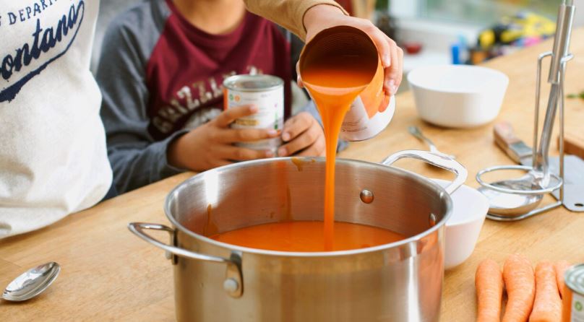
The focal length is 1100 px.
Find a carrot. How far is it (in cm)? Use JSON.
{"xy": [560, 274], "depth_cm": 113.3}
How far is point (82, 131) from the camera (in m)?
1.304
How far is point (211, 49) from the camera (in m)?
1.739
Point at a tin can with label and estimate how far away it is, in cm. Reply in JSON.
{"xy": [264, 102], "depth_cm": 135.7}
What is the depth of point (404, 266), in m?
0.968
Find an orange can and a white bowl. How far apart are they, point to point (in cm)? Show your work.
Orange can: pixel (371, 97), depth ≈ 116.6 cm
White bowl: pixel (457, 94), depth ≈ 154.3 cm
Difference across the image ≈ 15.1 cm
Depth difference = 154.3 − 116.6 = 37.7 cm
Straight-line distance = √(difference across the image² + depth difference²) = √(15.1² + 37.7²) = 40.6 cm
